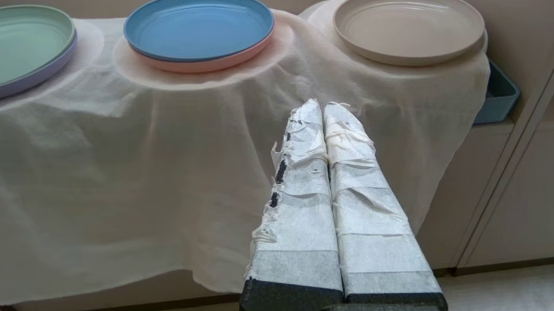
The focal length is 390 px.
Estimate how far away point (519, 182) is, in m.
0.572
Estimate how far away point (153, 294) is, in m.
0.706
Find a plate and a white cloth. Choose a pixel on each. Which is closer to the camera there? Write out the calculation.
Plate: pixel (196, 25), depth ≈ 52.2 cm
White cloth: pixel (91, 182), depth ≈ 41.5 cm
Depths: 41.5 < 52.2
Answer: white cloth
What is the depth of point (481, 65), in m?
0.456
